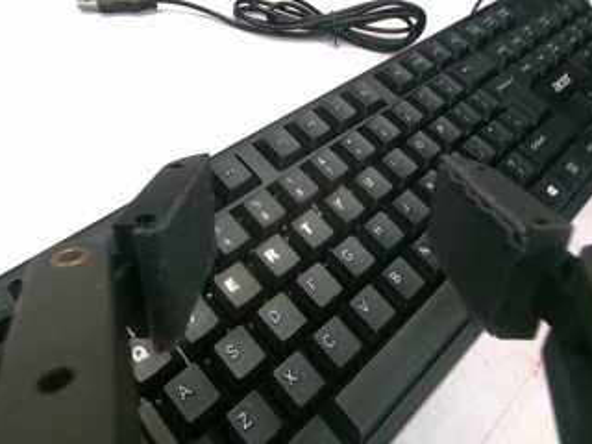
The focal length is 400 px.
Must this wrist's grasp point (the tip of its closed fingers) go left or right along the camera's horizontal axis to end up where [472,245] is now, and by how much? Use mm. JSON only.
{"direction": "right", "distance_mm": 36}

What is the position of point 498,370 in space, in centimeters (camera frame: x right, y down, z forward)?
(8.3, 6.1, 16.4)

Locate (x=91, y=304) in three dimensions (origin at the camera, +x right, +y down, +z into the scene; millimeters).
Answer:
(-33, 13, 65)

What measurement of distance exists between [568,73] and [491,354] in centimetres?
19.5

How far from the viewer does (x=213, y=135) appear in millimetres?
206

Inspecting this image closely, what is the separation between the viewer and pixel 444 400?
15.4 centimetres

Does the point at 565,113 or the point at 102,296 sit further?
the point at 565,113

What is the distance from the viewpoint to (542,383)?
164 mm

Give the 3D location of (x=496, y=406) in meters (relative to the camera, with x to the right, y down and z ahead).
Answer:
(0.079, 0.072, 0.156)

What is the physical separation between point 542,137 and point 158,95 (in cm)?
20.7

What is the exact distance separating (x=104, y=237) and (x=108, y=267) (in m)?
0.076

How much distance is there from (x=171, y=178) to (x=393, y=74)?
0.528 ft

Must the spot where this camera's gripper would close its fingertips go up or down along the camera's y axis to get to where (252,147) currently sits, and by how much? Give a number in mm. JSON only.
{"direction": "up", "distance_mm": 29}

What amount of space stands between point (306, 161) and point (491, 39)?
6.62 inches

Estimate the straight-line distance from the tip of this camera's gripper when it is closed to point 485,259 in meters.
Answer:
0.044

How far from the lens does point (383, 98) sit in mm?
210

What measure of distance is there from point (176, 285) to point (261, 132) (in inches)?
4.56

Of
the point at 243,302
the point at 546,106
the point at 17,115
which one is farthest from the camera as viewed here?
the point at 546,106

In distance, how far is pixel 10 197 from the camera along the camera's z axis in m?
0.170

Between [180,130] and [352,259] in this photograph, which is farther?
[180,130]

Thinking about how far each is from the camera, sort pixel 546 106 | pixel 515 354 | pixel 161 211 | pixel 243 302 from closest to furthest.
pixel 161 211, pixel 243 302, pixel 515 354, pixel 546 106

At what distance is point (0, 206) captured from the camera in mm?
167

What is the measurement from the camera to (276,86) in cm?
23.2

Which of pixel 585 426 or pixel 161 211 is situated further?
pixel 161 211

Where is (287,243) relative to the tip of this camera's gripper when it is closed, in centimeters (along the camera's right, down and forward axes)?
(-0.8, 1.3, 5.2)

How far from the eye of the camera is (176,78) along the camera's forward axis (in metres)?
0.223

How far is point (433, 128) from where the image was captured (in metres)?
0.200
